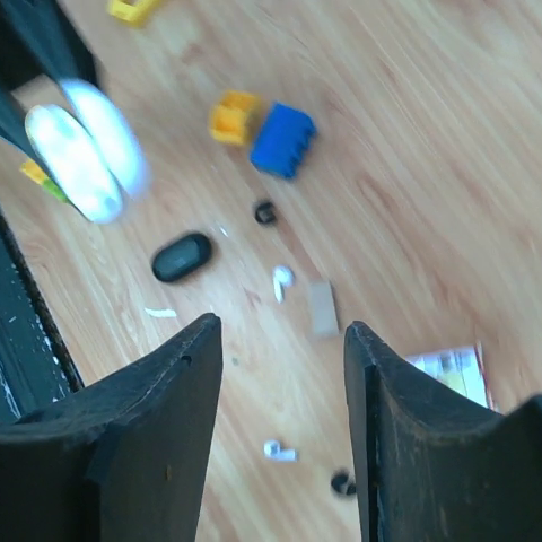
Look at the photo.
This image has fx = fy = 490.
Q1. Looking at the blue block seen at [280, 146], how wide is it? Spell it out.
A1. forty-eight millimetres

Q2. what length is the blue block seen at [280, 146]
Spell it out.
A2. sixty-eight millimetres

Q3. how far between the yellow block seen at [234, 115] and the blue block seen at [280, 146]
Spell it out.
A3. fifty-three millimetres

